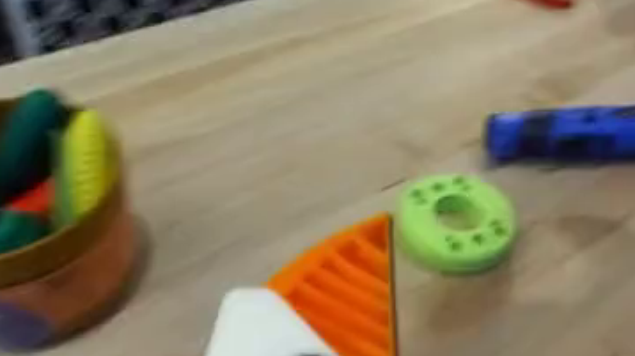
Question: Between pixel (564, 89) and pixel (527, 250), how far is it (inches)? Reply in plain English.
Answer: Taking depth into account, pixel (527, 250) and pixel (564, 89) are 8.9 in apart.

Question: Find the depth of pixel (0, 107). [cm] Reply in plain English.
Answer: In this image, the depth of pixel (0, 107) is roughly 44.0 cm.

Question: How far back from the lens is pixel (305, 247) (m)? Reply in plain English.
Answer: Pixel (305, 247) lies at roughly 0.475 m from the camera.

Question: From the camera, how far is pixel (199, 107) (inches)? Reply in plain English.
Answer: The z-distance from the camera to pixel (199, 107) is 23.4 in.

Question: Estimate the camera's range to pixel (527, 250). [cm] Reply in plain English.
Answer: From where the picture was taken, pixel (527, 250) is about 47.4 cm away.

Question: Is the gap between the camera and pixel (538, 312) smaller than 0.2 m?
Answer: Nope.

